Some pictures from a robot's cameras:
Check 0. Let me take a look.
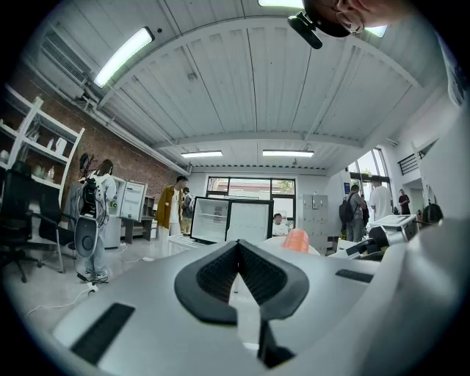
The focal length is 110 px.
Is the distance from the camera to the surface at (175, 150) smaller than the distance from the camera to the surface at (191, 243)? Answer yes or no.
No
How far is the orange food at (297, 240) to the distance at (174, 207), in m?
2.20 meters
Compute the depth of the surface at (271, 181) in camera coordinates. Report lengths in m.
4.17 meters
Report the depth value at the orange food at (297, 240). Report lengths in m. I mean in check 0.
0.16 meters
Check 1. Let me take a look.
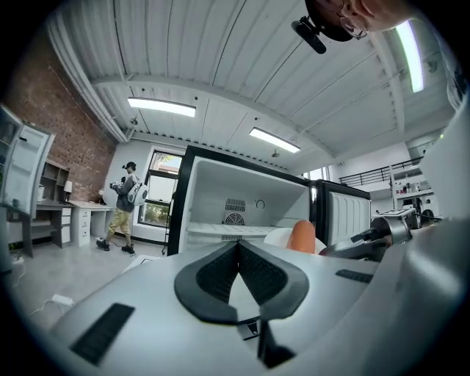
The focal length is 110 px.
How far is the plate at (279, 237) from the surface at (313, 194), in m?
0.22 meters
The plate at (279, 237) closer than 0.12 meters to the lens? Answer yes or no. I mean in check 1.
No
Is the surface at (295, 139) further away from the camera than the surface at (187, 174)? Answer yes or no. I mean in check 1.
Yes
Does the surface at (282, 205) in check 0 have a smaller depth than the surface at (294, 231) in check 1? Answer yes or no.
No
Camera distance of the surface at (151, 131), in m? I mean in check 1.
2.43 meters
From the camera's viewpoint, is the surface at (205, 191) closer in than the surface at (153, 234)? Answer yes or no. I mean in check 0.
No
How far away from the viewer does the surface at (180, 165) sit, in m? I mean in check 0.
4.26 meters
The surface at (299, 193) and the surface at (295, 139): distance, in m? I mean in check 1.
2.62 meters
